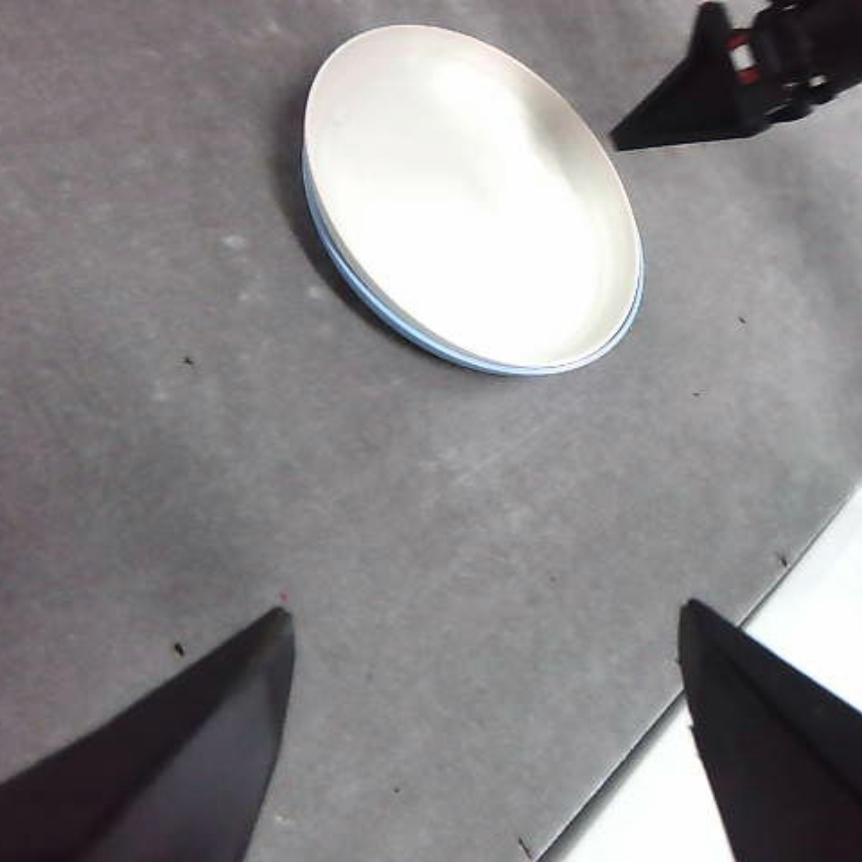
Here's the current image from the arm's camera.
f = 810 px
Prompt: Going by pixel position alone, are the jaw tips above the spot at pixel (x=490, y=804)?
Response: Yes.

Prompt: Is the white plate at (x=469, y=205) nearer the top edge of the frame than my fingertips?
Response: Yes.

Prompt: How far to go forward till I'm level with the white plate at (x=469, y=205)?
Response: Approx. 14.7 inches.

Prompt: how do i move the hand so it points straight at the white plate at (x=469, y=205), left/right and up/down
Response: Left by 0.5 inches, up by 1.2 inches.

